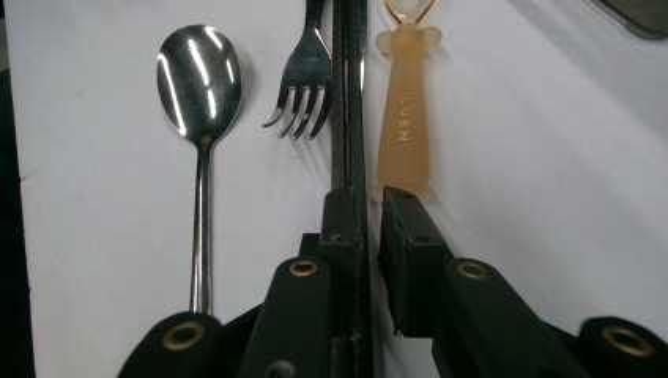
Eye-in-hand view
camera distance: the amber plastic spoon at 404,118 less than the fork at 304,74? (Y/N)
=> Y
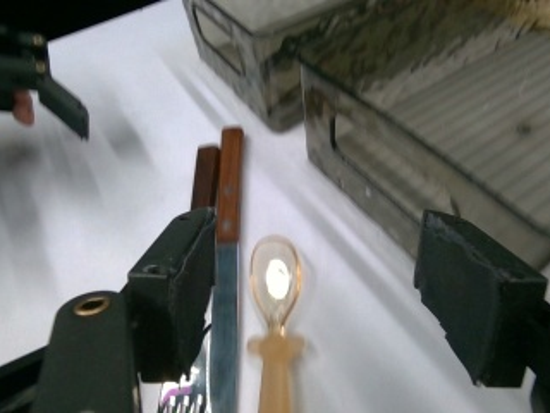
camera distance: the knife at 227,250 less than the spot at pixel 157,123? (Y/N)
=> Y
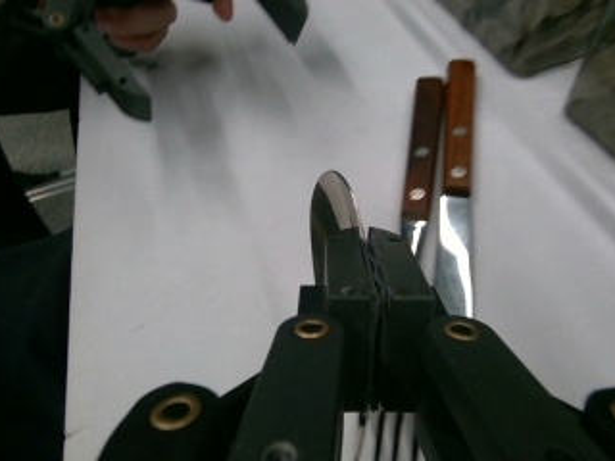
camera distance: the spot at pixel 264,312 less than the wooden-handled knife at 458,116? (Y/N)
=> Y
